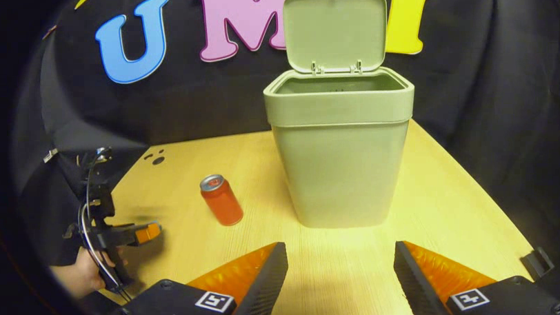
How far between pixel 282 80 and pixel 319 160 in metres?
0.167

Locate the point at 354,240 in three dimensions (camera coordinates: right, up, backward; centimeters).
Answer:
(12.7, -17.5, -36.3)

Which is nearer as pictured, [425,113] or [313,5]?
[313,5]

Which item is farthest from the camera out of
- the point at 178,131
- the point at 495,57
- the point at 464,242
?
the point at 178,131

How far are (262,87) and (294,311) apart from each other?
2.113 ft

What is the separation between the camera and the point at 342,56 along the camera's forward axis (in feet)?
1.212

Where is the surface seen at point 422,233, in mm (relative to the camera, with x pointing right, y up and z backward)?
(253, -165, -325)

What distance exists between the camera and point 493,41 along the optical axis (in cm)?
37.0

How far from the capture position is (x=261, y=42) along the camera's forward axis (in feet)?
1.758

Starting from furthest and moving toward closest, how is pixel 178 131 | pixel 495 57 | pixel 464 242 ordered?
pixel 178 131
pixel 495 57
pixel 464 242

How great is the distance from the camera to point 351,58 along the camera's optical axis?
14.45 inches

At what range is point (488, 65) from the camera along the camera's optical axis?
0.435 meters

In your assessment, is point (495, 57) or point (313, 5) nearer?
point (313, 5)

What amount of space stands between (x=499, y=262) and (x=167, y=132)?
108.6 centimetres

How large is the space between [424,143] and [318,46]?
45.3 centimetres

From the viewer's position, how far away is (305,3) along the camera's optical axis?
31.1 cm

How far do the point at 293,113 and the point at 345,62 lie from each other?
0.696ft

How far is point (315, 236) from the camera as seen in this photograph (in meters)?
0.393

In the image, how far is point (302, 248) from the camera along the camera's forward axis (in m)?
0.376

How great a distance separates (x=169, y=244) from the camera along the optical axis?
0.430m

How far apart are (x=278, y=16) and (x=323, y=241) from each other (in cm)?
61.0

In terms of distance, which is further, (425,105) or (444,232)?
(425,105)

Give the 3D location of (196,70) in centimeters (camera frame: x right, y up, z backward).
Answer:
(-27.5, 29.1, -60.1)
